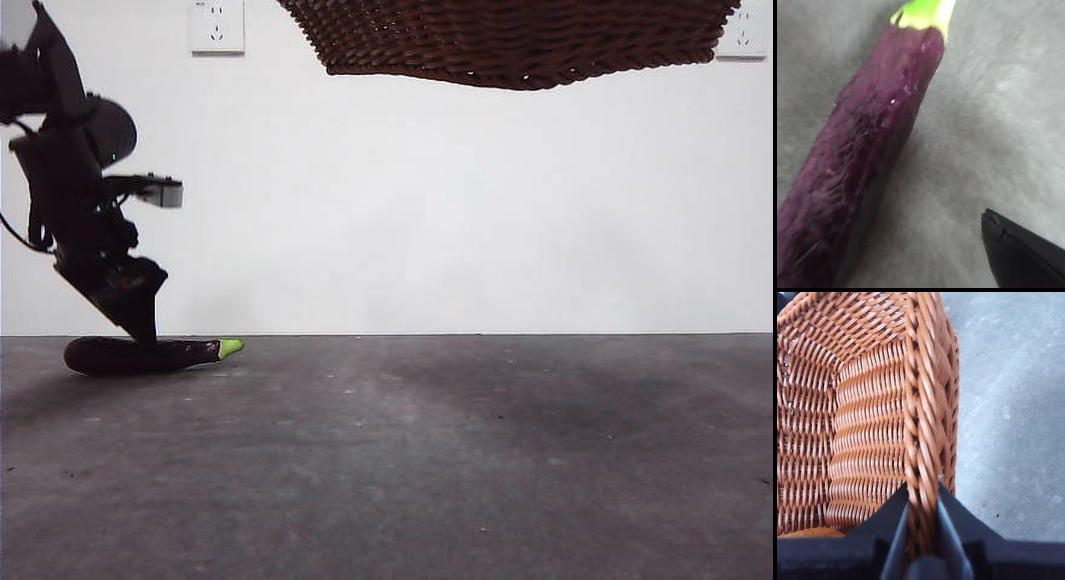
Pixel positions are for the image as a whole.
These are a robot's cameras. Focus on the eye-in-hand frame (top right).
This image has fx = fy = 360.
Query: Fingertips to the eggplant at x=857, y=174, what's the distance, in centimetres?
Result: 2.8 cm.
